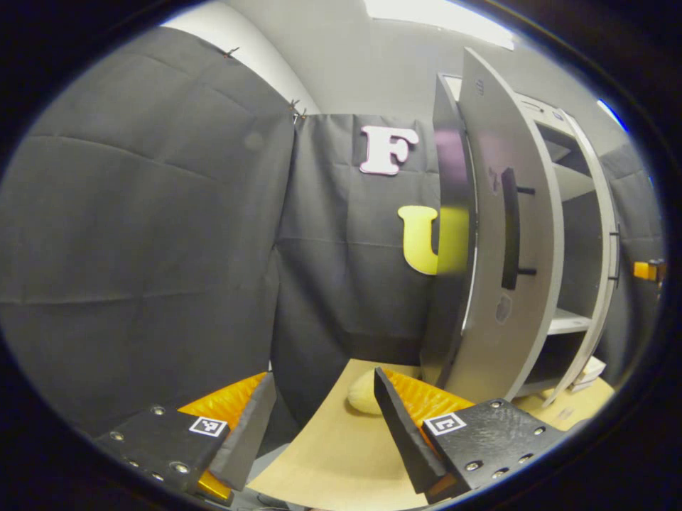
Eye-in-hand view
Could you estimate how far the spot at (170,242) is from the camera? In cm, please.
48.0

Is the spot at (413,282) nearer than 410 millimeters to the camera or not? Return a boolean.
False

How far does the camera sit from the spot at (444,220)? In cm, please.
64.1

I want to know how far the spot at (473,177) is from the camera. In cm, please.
39.0

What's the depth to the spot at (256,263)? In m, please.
0.838

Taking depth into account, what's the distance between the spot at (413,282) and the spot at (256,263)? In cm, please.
62.5

